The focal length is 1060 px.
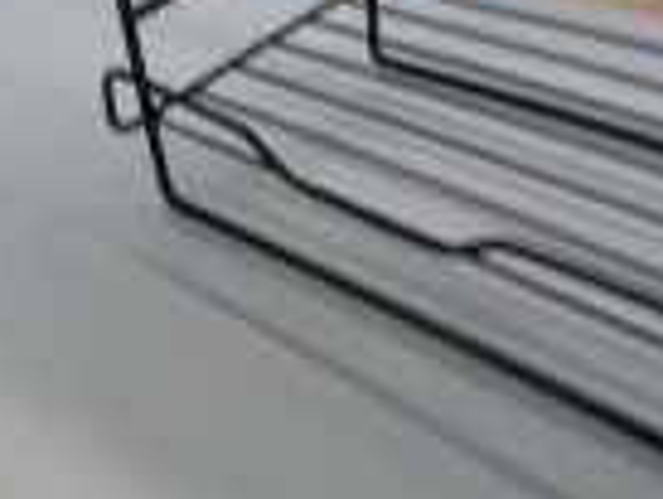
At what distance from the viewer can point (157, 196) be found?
13.57 inches

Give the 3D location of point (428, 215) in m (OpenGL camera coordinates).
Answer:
(0.028, 0.010, -0.327)

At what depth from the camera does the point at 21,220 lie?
34.1 centimetres

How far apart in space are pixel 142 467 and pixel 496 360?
0.307 feet

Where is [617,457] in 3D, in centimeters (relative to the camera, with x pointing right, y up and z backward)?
(6.5, -4.8, -24.9)

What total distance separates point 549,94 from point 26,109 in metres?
0.19

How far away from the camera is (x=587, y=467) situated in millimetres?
247

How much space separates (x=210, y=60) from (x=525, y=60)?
117mm

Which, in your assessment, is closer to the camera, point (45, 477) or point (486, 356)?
point (45, 477)

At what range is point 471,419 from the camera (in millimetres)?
261

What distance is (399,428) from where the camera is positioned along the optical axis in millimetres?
259

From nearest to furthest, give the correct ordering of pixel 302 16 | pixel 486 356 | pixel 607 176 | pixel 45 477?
pixel 45 477 → pixel 486 356 → pixel 607 176 → pixel 302 16

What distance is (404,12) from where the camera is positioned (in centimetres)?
42.8

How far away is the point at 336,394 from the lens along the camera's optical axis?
269mm

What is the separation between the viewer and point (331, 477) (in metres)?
0.25

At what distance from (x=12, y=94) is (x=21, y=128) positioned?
2.8 cm

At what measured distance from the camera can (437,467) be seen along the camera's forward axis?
0.25 metres

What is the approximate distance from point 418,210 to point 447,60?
90 mm

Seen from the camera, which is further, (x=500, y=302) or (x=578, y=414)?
(x=500, y=302)

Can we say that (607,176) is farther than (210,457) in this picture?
Yes

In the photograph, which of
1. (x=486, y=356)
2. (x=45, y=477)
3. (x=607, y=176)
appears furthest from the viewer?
(x=607, y=176)

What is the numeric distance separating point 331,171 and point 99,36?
148mm

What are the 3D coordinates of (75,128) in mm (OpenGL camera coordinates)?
(-95, 44, -384)
